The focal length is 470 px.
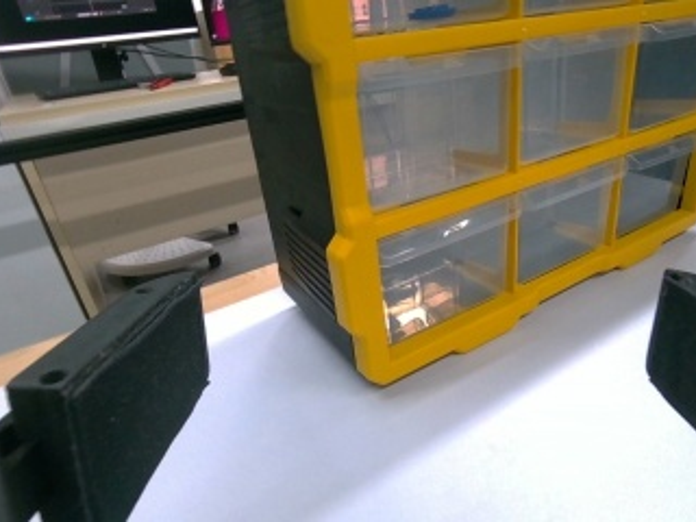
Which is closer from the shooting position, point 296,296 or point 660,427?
point 660,427

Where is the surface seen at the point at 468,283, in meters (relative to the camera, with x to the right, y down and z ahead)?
(0.087, 0.016, 0.336)

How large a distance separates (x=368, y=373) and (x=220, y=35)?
64.96 inches

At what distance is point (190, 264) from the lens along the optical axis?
188.4 cm

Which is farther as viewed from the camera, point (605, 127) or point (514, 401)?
point (605, 127)

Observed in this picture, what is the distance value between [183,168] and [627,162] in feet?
4.072

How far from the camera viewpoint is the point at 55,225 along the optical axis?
125.6 cm

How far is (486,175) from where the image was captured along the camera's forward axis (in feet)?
1.005

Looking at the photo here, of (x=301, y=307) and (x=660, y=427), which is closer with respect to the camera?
(x=660, y=427)

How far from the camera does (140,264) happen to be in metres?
1.803

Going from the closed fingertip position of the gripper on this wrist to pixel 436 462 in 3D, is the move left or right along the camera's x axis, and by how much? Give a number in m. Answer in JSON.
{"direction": "right", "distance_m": 0.033}

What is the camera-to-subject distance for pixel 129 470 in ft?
0.234

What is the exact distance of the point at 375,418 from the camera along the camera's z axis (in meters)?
0.293

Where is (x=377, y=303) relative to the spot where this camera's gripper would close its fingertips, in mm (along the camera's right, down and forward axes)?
(2, 17, 166)

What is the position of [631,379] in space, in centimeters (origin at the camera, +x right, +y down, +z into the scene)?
(18.3, 7.6, 29.2)

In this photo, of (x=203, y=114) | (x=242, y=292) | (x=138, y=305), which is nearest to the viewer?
(x=138, y=305)

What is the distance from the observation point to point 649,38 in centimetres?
32.4

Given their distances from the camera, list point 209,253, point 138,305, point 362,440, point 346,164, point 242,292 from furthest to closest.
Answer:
point 209,253, point 242,292, point 362,440, point 346,164, point 138,305

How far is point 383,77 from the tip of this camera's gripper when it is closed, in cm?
15.8

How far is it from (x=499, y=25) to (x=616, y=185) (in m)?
0.190

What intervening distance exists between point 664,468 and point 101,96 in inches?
58.34

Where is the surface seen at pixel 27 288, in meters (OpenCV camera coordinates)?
(-0.827, 0.070, 1.263)

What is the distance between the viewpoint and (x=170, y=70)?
1793mm

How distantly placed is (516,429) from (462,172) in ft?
0.522

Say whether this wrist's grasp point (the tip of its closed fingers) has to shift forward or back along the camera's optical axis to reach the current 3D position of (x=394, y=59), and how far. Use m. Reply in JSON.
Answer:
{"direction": "forward", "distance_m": 0.127}

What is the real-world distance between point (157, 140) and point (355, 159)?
1228mm

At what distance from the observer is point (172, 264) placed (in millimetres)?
1827
